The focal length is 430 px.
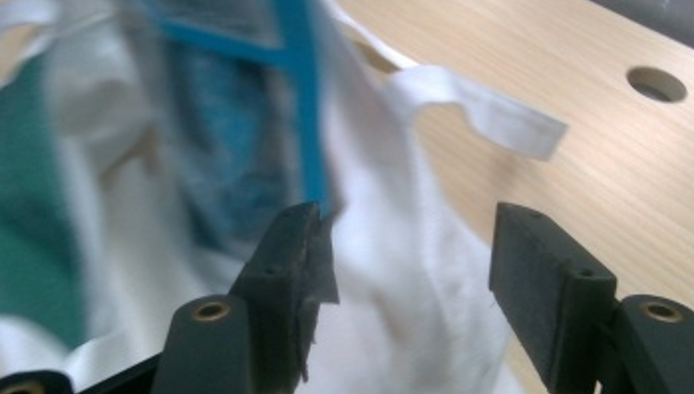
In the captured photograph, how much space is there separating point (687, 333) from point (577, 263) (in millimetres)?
18

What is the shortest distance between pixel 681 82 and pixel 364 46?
0.279m

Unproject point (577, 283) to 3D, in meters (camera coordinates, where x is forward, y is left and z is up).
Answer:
(0.069, -0.038, -0.014)

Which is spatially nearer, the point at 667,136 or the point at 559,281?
the point at 559,281

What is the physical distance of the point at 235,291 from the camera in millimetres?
73

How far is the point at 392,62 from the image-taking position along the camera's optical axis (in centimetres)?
36.7

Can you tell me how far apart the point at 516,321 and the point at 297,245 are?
4.8 centimetres

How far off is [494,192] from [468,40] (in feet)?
0.585

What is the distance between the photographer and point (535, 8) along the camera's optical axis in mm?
431

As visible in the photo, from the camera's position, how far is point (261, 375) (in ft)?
0.241

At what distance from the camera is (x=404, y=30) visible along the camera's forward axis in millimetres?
399

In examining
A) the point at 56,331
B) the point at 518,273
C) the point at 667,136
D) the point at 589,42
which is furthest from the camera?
the point at 589,42

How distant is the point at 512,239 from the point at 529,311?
0.052 feet

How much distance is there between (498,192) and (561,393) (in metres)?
0.222

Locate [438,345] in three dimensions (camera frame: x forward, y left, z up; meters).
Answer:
(0.189, -0.041, -0.066)

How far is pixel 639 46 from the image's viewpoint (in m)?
0.398

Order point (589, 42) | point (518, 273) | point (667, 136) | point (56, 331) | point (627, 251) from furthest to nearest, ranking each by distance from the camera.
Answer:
point (589, 42) → point (667, 136) → point (627, 251) → point (56, 331) → point (518, 273)

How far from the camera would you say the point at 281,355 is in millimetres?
74

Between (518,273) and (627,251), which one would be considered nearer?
(518,273)

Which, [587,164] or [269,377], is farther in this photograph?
[587,164]

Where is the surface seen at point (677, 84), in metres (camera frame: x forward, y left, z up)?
(0.365, -0.290, 0.099)

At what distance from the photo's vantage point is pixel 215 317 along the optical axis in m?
0.066

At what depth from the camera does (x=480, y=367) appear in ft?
0.630
